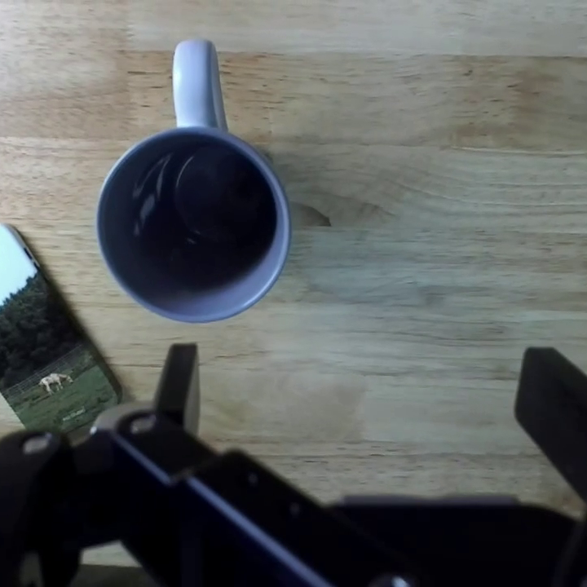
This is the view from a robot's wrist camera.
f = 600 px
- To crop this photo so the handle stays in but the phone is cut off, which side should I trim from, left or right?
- Left.
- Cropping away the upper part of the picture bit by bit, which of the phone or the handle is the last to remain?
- The phone.
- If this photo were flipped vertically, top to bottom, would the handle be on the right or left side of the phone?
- Right.
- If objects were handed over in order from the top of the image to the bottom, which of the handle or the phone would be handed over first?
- The handle.
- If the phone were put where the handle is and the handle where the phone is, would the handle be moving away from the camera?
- Yes.
